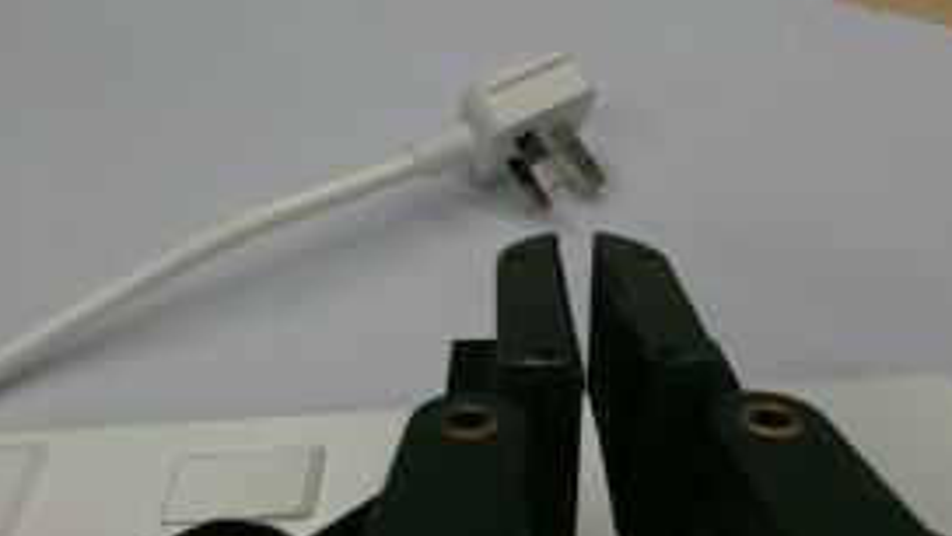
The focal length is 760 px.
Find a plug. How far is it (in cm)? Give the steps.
Position in the image: (523, 106)
Edge pixels: (508, 67), (555, 184)
Span in the image = √((555 − 508)² + (184 − 67)²) = 126 px
Physical span ≈ 3.4 cm
Depth = focal length × physical span / span in the image = 760 × 3.4 / 126 = 20.5 cm
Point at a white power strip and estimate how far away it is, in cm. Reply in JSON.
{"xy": [19, 520], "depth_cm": 14.2}
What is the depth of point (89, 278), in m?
0.22
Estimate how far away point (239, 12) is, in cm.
32.3
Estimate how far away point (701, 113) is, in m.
0.24
